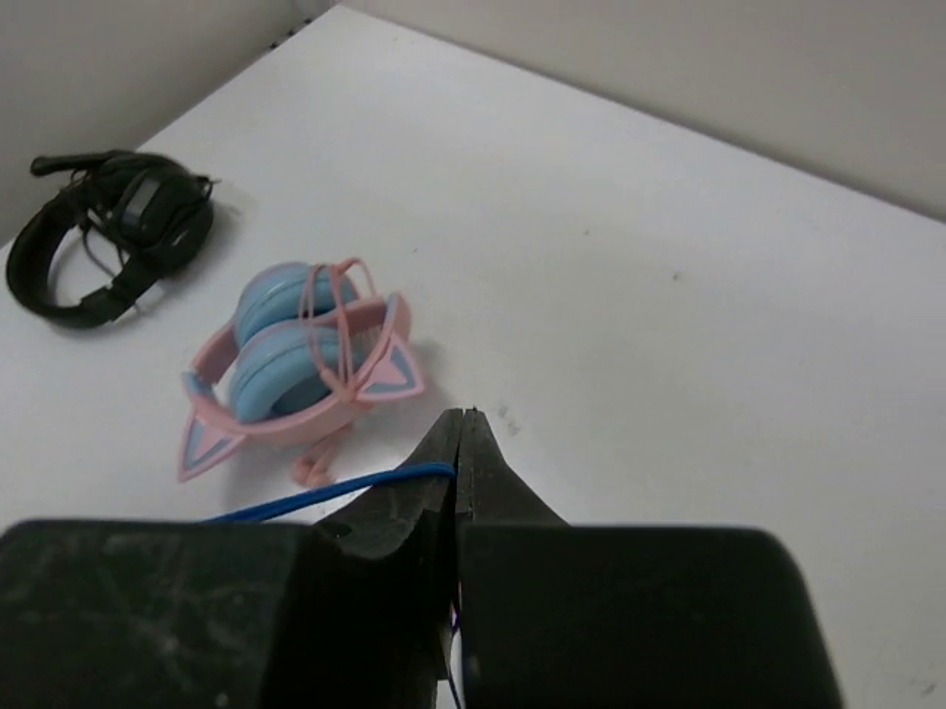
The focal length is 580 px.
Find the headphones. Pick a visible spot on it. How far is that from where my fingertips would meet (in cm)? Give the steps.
Where the fingertips would meet: at (463, 424), depth ~ 14.9 cm
Headphones: at (142, 200), depth ~ 47.7 cm
Forward = object depth - fingertip depth = 47.7 - 14.9 = 32.8 cm
Right of the fingertips ~ -28.0 cm
Down from the fingertips ~ -14.4 cm
Distance = sqrt(forward**2 + right**2 + down**2) = sqrt(32.8**2 + (-28.0)**2 + (-14.4)**2) = 45.5 cm
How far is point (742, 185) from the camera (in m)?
0.47
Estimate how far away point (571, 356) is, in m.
0.41
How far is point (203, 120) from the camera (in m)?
0.65
